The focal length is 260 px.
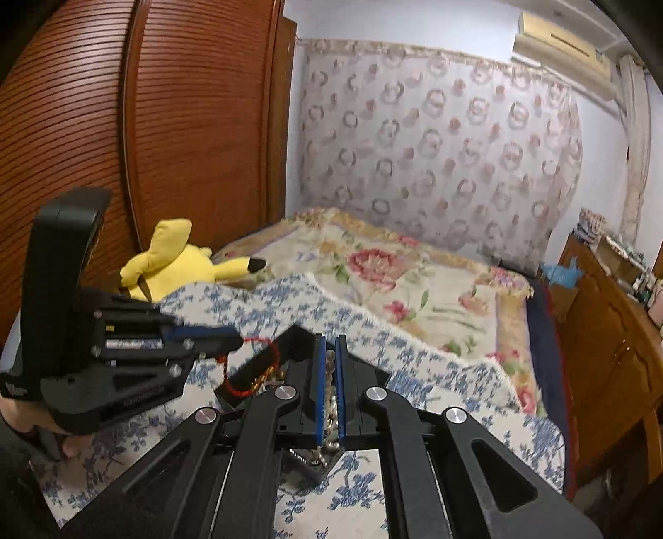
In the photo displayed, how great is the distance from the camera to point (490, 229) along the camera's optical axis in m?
1.653

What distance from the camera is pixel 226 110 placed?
82.6cm

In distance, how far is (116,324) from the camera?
12.4cm

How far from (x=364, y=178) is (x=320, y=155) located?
43.3cm

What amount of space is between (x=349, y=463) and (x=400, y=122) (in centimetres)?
199.5

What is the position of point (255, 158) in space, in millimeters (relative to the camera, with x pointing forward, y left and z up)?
(1103, 367, 589)

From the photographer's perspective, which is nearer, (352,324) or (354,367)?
(354,367)

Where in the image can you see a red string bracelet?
[253,365]

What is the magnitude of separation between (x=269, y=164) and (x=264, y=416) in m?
1.341

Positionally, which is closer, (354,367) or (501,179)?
(354,367)

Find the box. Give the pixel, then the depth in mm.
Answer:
(298,336), 293 mm

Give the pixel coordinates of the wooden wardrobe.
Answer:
(124, 125)

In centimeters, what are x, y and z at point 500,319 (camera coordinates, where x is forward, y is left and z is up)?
(82.1, -65.8, -15.6)

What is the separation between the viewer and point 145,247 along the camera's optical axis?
73.1 centimetres

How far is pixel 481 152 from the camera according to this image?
142.8cm

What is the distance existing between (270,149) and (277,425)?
52.44 inches

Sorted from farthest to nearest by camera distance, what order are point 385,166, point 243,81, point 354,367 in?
point 385,166 → point 243,81 → point 354,367

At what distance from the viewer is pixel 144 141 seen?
22.47 inches

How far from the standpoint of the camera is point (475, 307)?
0.879 m

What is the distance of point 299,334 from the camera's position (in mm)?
292
